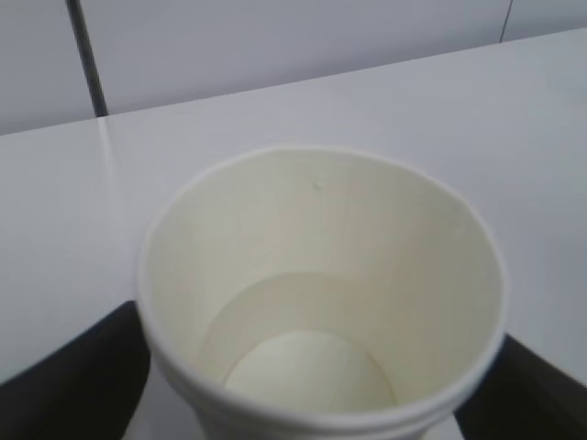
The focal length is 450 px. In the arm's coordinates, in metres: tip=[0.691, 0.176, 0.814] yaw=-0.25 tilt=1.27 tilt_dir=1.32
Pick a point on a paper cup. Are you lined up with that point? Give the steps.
Paper cup: at (296, 327)
Where the gripper would land if it went straight down: (300, 412)
Offset right in the image: about -0.001 m
Offset up in the image: about 0.029 m
Image right, in the arm's axes = (cos(yaw), sin(yaw)) = (cos(-0.25), sin(-0.25)) = (0.969, -0.247)
Image up, in the arm's axes = (-sin(yaw), cos(yaw)) = (0.247, 0.969)
Move = offset right * image right + offset up * image up = -0.001 * (0.969, -0.247) + 0.029 * (0.247, 0.969) = (0.006, 0.028) m
Target = tip + move = (0.691, 0.176) + (0.006, 0.028) = (0.697, 0.204) m
Distance to move = sqrt(0.006^2 + 0.028^2) = 0.029 m
Lined up (within 0.02 m)? 0.029 >= 0.02, so no
